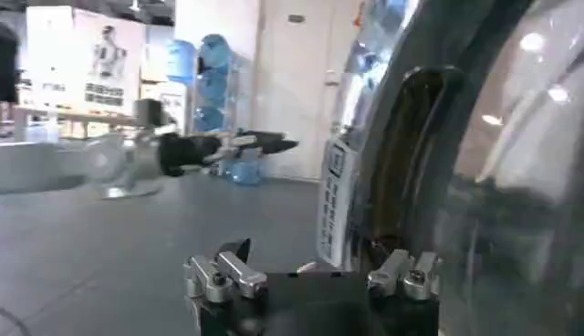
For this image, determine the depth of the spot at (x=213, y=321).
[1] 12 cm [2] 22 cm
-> [1]
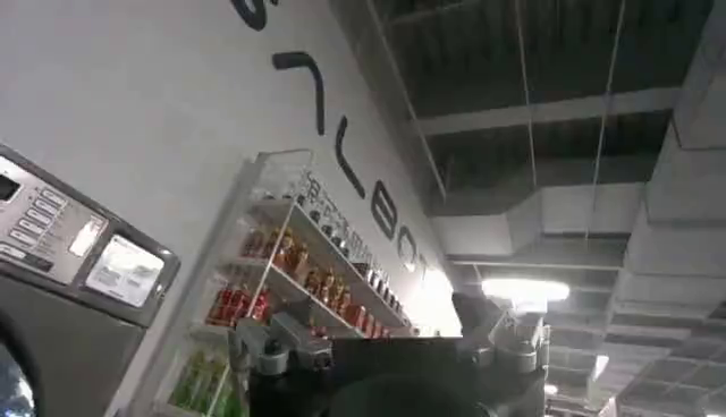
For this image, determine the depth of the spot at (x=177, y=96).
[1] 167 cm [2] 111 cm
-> [1]
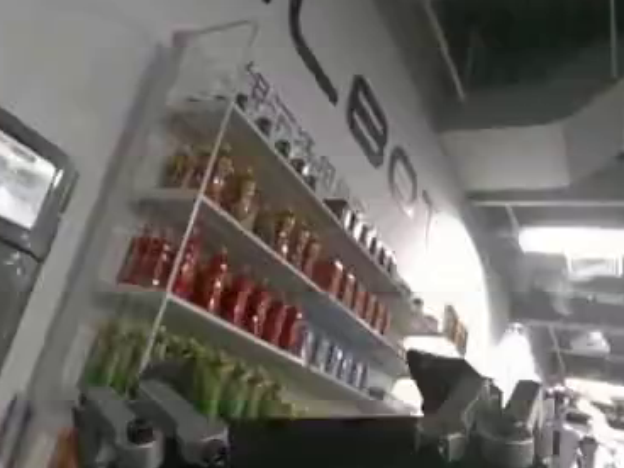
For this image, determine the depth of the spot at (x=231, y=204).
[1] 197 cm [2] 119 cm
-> [1]
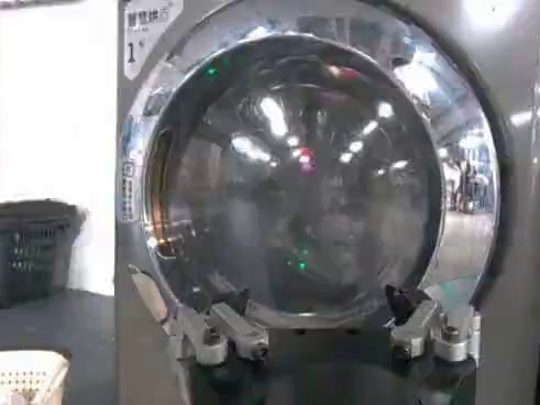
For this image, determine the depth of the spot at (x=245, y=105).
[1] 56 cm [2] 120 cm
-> [1]
